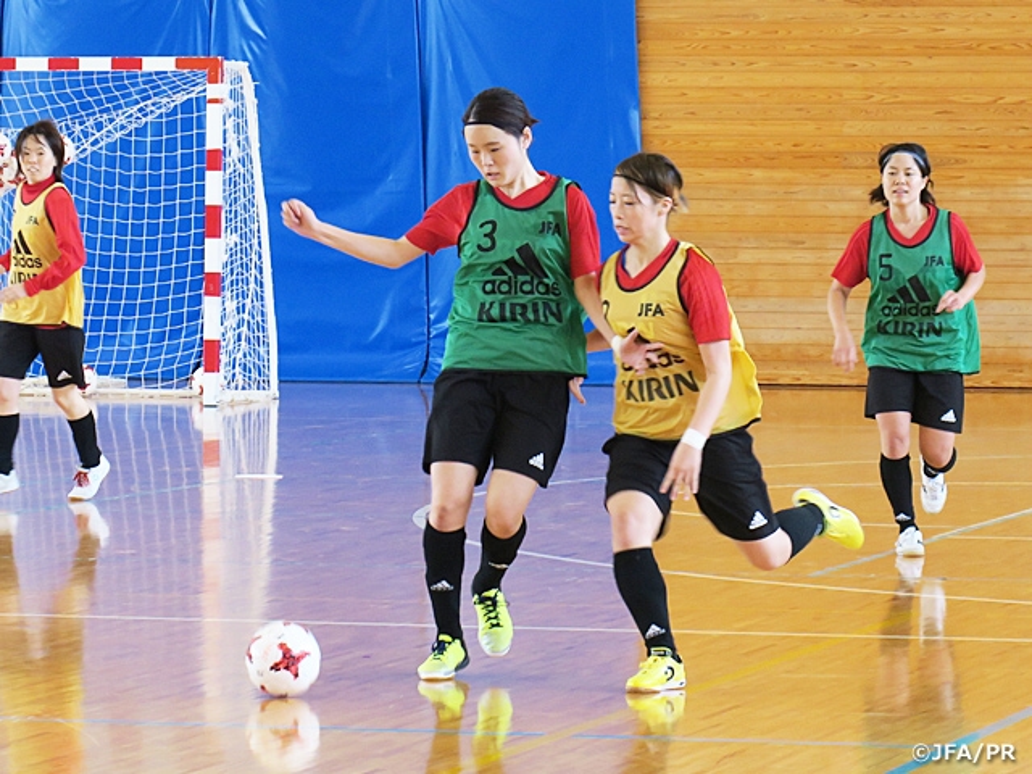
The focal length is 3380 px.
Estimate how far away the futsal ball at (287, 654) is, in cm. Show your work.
Edges: (281, 620), (281, 697)
Actual size ≈ 18.7 cm
Apparent size = 697 - 620 = 77 px
Distance from the camera = focal length · actual size / apparent size = 3380 · 18.7 / 77 = 820.9 cm
